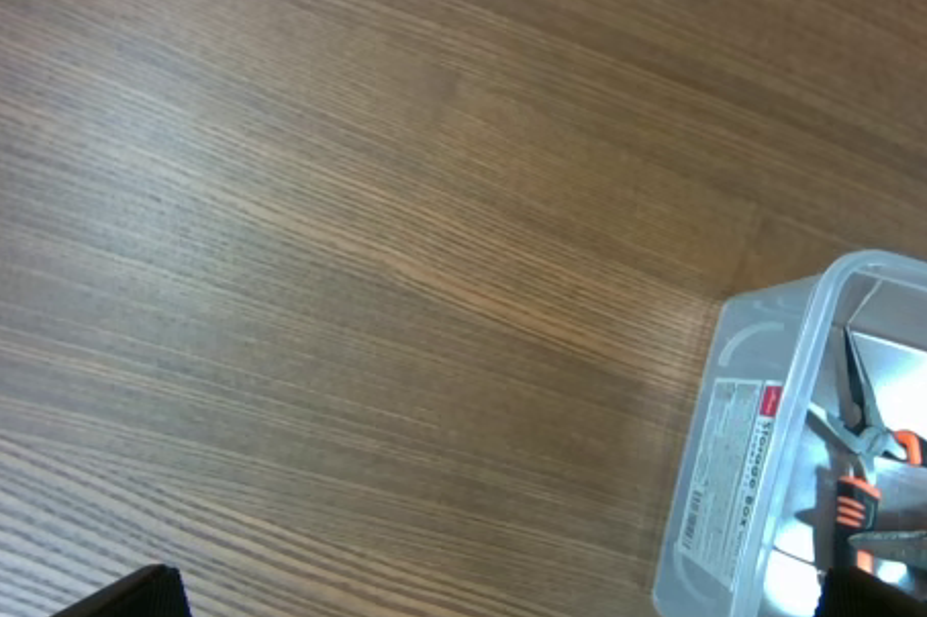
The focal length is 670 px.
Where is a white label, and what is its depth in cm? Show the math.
Position in the image: (744, 399)
Edge pixels: (705, 569), (749, 380)
Apparent size = √((749 - 705)² + (569 - 380)²) = 194 px
Physical size ≈ 7.9 cm
Depth = focal length × physical size / apparent size = 670 × 7.9 / 194 = 27.3 cm
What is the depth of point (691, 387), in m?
0.329
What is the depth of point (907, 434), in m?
0.335
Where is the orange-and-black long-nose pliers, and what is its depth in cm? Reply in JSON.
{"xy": [870, 440], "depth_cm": 32.9}
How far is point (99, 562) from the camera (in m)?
0.287
